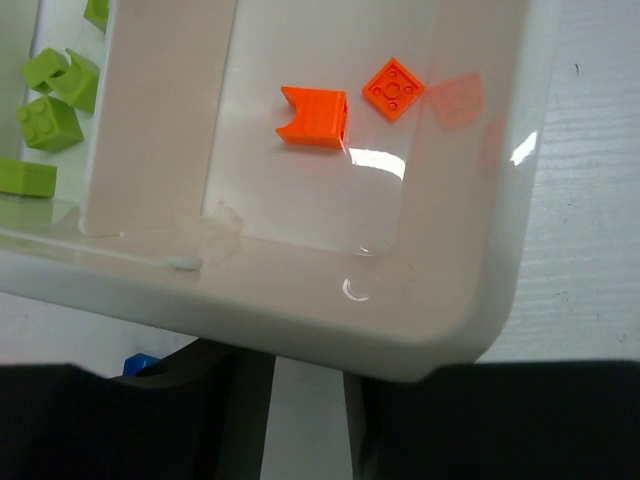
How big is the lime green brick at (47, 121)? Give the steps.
Real size: about 2.1 cm
Edges: (40, 98), (58, 151)
Apparent size = sqrt((58 - 40)^2 + (151 - 98)^2) = 56 px
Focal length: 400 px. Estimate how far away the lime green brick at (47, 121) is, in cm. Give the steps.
Depth = focal length * real size / apparent size = 400 * 2.1 / 56 = 15.0 cm
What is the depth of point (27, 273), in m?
0.071
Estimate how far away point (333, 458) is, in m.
0.154
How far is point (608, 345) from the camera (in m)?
0.138
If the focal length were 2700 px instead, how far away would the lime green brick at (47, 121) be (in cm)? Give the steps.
Depth = focal length * real size / apparent size = 2700 * 2.1 / 56 = 101.2 cm
